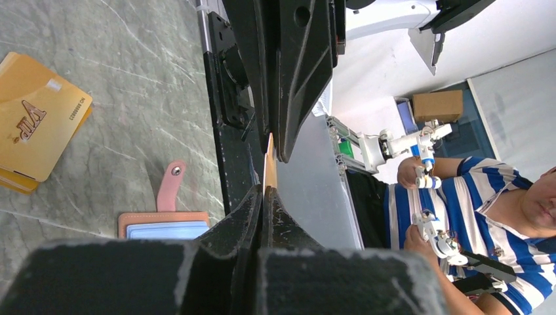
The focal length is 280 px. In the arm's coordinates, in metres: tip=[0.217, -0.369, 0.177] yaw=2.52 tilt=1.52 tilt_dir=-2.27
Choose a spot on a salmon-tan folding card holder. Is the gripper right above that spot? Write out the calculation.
Salmon-tan folding card holder: at (166, 214)
Going straight down, the gripper lands at: (103, 245)
Offset right in the picture ≈ 0.047 m
Offset up in the picture ≈ 0.042 m
Picture right, in the arm's axes = (cos(yaw), sin(yaw)) = (cos(2.52), sin(2.52)) = (-0.813, 0.582)
Picture up, in the arm's axes = (-sin(yaw), cos(yaw)) = (-0.582, -0.813)
Move = offset right × picture right + offset up × picture up = 0.047 × (-0.813, 0.582) + 0.042 × (-0.582, -0.813) = (-0.063, -0.007) m
New position = tip + move = (0.217, -0.369) + (-0.063, -0.007) = (0.154, -0.376) m
Distance to move = √((-0.063)² + (-0.007)²) = 0.063 m
Lined up (within 0.02 m)? 0.063 ≥ 0.02, so no
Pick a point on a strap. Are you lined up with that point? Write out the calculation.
Strap: at (174, 172)
Going straight down, the gripper lands at: (103, 245)
Offset right in the picture ≈ 0.033 m
Offset up in the picture ≈ 0.079 m
Picture right, in the arm's axes = (cos(yaw), sin(yaw)) = (cos(2.52), sin(2.52)) = (-0.813, 0.582)
Picture up, in the arm's axes = (-sin(yaw), cos(yaw)) = (-0.582, -0.813)
Move = offset right × picture right + offset up × picture up = 0.033 × (-0.813, 0.582) + 0.079 × (-0.582, -0.813) = (-0.073, -0.045) m
New position = tip + move = (0.217, -0.369) + (-0.073, -0.045) = (0.144, -0.414) m
Distance to move = √((-0.073)² + (-0.045)²) = 0.086 m
Lined up (within 0.02 m)? 0.086 ≥ 0.02, so no
